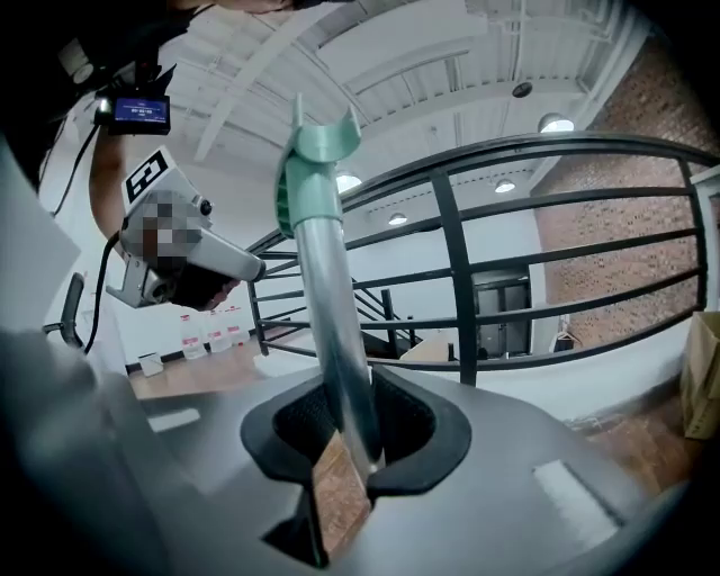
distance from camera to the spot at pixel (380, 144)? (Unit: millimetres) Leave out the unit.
2524
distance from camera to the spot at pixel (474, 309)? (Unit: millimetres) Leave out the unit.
479
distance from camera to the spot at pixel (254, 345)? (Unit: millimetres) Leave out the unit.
1814
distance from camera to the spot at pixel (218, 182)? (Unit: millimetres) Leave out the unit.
1849
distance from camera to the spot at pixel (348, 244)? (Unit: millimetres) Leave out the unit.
685
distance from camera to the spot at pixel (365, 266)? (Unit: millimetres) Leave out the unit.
5412
